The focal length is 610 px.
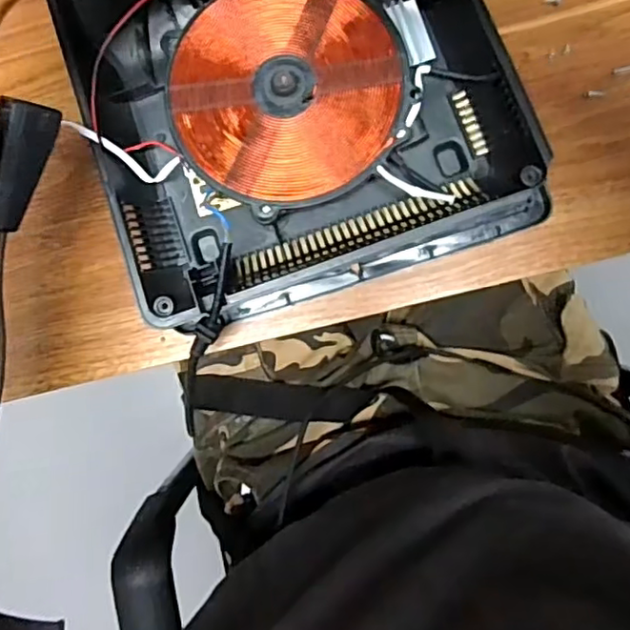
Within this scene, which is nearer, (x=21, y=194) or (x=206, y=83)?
(x=21, y=194)

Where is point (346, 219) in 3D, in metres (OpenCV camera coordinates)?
(0.021, -0.066, 0.417)

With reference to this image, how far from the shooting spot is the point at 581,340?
59.6cm

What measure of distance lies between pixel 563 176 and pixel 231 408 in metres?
0.342

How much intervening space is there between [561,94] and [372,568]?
33.4cm

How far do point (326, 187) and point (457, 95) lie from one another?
0.124 metres

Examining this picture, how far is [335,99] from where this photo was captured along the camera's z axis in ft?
1.270

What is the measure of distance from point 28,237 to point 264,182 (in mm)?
195

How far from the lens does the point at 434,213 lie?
0.405 m

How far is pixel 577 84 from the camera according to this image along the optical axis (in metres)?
0.432

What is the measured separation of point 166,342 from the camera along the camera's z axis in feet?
1.471

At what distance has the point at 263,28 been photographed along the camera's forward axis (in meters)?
0.392

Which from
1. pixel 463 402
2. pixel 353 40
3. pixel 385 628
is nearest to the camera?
pixel 385 628

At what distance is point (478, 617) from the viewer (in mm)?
304

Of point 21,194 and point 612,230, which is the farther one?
point 612,230

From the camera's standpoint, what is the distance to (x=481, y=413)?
587mm

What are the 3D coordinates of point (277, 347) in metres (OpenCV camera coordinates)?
(-0.036, 0.029, 0.591)

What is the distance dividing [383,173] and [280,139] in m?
0.070

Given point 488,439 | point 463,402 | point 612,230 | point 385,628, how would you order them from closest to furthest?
point 385,628 → point 612,230 → point 488,439 → point 463,402

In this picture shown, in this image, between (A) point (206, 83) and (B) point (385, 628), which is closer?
(B) point (385, 628)

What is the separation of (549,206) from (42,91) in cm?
39.4

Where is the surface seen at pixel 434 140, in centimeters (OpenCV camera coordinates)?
(8.2, -12.2, 42.1)

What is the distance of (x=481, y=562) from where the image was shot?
346mm
